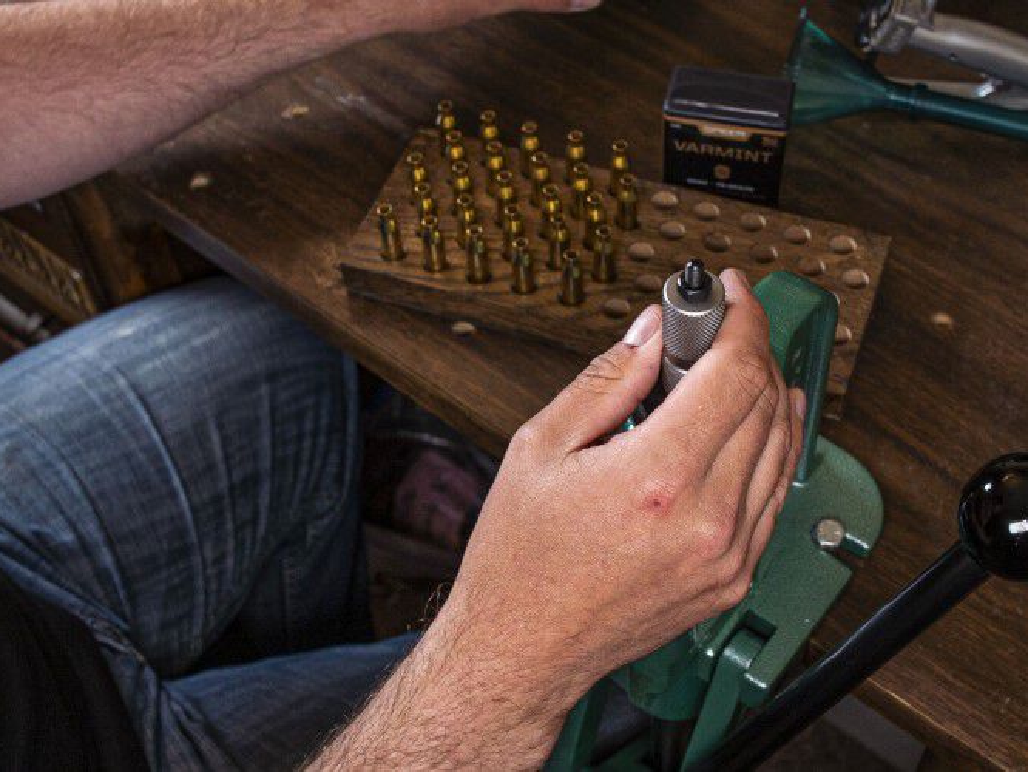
**What's the front-to-back distance from pixel (x=610, y=525) to the black and gold box at (x=724, y=132), relative to the camera?
[a] 15.5cm
[b] 45.6cm
[c] 78.2cm
[d] 26.5cm**
a

**What's the front-to-back distance from pixel (x=573, y=295) to pixel (x=155, y=329), relative to the camera?
[a] 42.2cm
[b] 18.1cm
[c] 64.4cm
[d] 27.6cm**
b

**Would the wooden loading block at (x=636, y=258) be more than 100cm from the camera in this shot?
[a] No
[b] Yes**
a

**distance the black and gold box at (x=724, y=132) and the wooden loading block at (x=636, y=258)
[a] 2.1cm
[b] 3.8cm
[c] 7.0cm
[d] 1.1cm**
c

**Compute the depth of pixel (x=284, y=119) in camera coordinates.
[a] 80.1cm
[b] 44.2cm**
a

